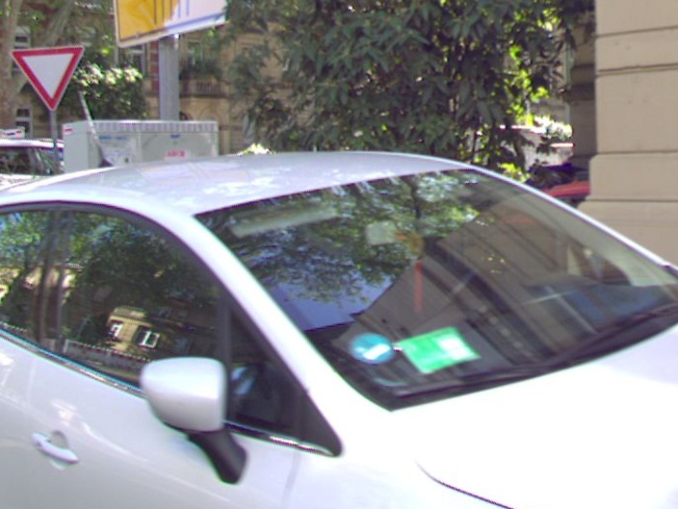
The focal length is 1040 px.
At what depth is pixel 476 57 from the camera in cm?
741

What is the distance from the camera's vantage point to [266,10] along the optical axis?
296 inches

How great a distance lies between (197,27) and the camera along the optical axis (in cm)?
1276

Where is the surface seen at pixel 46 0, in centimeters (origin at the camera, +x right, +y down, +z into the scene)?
(-1257, -1084, 4629)

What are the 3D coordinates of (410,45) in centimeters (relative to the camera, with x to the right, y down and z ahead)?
(48, -133, 670)

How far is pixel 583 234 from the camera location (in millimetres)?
3085

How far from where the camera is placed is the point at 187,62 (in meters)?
57.5

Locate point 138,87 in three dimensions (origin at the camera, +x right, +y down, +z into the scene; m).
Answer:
(-9.81, -8.16, 52.93)

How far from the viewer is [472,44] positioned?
7856mm

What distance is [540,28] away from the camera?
748 cm

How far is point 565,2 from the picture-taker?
713cm

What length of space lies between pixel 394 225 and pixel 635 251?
74cm

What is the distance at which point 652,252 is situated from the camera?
9.68 ft
